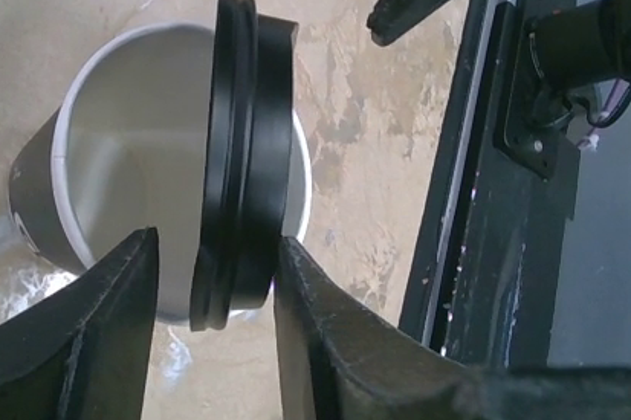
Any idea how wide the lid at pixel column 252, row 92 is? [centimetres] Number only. 1.9
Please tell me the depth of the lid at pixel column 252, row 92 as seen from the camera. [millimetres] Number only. 134
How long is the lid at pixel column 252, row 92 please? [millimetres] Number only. 71
